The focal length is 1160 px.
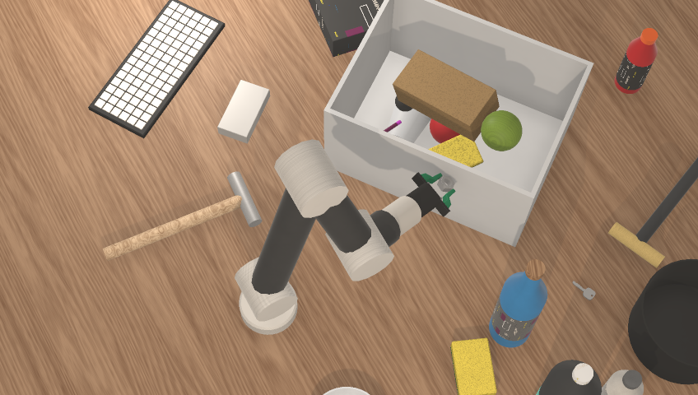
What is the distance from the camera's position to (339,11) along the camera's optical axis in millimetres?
2342

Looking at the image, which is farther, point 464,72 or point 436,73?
point 464,72

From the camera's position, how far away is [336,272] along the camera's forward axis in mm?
2170

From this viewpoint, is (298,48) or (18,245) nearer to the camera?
(18,245)

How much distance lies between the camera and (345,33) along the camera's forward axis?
2320 mm

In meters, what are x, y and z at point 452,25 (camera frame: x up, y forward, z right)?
(0.325, 2.193, 0.195)

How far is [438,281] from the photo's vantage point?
2166mm

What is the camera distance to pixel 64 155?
2.26 metres

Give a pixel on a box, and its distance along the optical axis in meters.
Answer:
[244,111], 2.279 meters

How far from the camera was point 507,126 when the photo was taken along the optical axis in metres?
2.07

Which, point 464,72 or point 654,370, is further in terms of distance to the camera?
point 464,72

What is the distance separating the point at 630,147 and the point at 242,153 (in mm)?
763

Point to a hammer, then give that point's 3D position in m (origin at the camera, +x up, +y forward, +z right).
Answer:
(193,219), at (-0.041, 2.185, -0.293)

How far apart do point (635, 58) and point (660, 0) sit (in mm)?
273

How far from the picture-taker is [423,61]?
7.029 feet

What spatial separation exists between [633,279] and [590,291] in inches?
3.44

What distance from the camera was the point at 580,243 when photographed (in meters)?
2.20

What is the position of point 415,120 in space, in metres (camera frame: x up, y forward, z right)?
(0.147, 2.228, 0.127)

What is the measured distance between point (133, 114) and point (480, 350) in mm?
816
